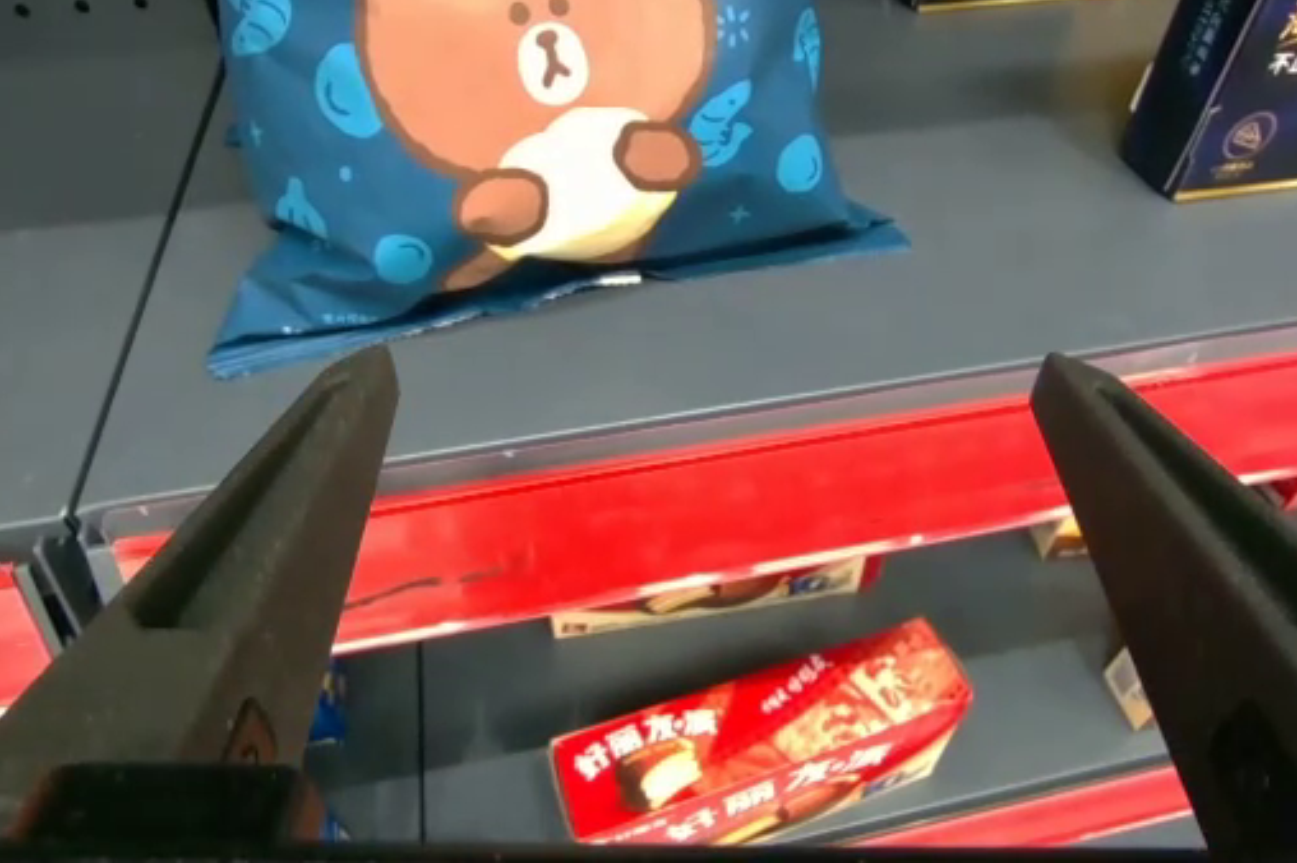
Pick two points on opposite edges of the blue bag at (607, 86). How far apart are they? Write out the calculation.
Real size: about 16.9 cm
Opposite edges: (245, 156), (817, 46)
Size in pixels = sqrt((817 - 245)^2 + (156 - 46)^2) = 582 px
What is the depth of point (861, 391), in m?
0.237
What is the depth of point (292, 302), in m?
0.241
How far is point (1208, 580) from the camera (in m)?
0.085
